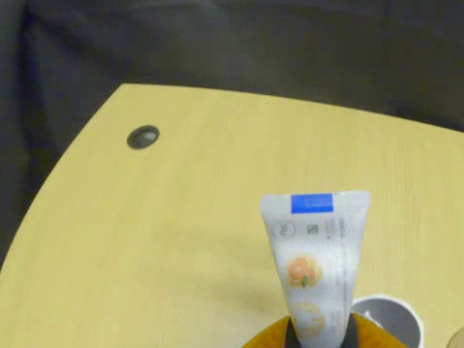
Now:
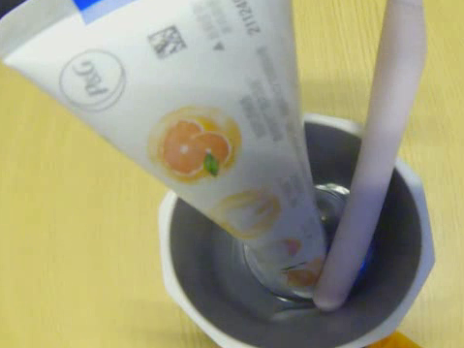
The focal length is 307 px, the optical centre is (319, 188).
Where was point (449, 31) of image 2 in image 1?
[459, 221]
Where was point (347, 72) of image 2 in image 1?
[392, 249]
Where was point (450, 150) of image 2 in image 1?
[438, 303]
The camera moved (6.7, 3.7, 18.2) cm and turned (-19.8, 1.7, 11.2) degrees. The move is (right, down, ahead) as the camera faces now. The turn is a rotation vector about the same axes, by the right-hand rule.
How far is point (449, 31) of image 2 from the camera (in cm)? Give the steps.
Match in image 1: (459, 221)
Lens distortion: too large to triangulate
Estimated depth ≈ 23.4 cm
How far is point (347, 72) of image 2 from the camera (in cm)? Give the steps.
Match in image 1: (392, 249)
Lens distortion: too large to triangulate
Estimated depth ≈ 22.1 cm
